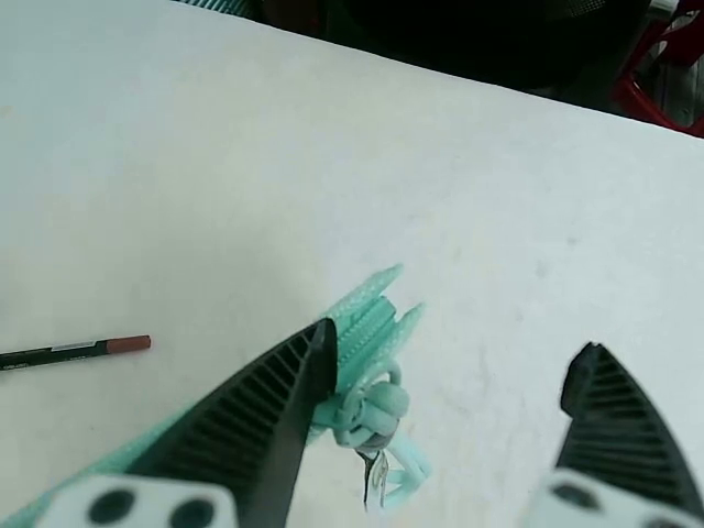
Q: Compute the depth of the smooth white counter at (221, 165) in camera coordinates.
A: Roughly 354 millimeters.
Q: depth of point (426, 465)
A: Roughly 298 millimeters.
Q: what is distance of point (402, 256) to the camera
A: Roughly 336 millimeters.
Q: How much greater is the camera distance to point (134, 182) than to point (612, 464)?
A: Roughly 265 millimeters.
